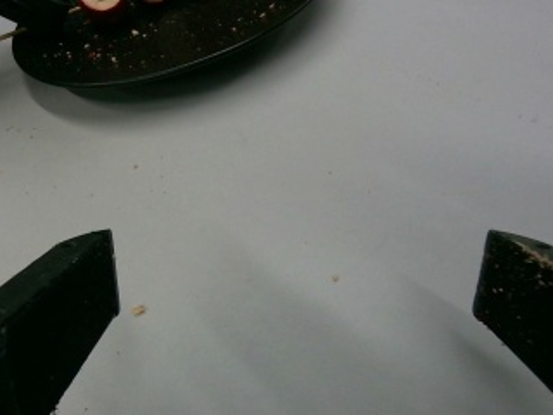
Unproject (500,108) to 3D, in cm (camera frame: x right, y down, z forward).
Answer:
(9.2, -4.1, 15.8)

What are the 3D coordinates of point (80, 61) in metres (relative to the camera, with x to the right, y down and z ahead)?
(-0.113, -0.084, 0.210)

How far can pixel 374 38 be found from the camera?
0.661 ft

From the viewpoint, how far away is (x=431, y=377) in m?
0.10

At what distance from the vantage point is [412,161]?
0.15 metres

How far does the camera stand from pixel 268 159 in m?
0.16

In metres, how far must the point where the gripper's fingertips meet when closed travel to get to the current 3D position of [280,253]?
0.02

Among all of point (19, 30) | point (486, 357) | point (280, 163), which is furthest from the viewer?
point (19, 30)

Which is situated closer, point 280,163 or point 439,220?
point 439,220

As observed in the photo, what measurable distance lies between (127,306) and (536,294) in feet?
0.39

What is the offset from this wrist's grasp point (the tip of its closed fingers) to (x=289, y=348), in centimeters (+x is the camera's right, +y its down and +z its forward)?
(0.0, 3.6, 0.2)

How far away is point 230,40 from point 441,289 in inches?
5.84

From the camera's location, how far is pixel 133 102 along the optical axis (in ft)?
0.67

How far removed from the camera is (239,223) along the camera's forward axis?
14.5 centimetres

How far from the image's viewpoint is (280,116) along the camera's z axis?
0.582ft

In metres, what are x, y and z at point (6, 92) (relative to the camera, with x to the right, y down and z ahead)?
(-0.174, -0.074, 0.233)

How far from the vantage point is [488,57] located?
7.01 inches

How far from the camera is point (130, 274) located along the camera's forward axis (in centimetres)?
13.9

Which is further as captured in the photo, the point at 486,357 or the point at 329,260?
the point at 329,260

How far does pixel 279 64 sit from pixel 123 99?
89mm

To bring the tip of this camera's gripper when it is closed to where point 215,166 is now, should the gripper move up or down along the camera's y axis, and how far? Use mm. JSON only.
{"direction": "up", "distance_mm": 24}

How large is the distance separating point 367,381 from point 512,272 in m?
0.05

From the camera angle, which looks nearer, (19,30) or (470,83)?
(470,83)

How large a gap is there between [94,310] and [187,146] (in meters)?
0.11

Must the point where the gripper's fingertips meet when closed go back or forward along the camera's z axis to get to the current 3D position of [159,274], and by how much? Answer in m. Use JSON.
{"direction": "forward", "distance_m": 0.024}

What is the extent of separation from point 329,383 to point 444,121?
0.11 metres

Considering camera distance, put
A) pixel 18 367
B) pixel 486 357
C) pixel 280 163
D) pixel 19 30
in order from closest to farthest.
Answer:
pixel 18 367 → pixel 486 357 → pixel 280 163 → pixel 19 30
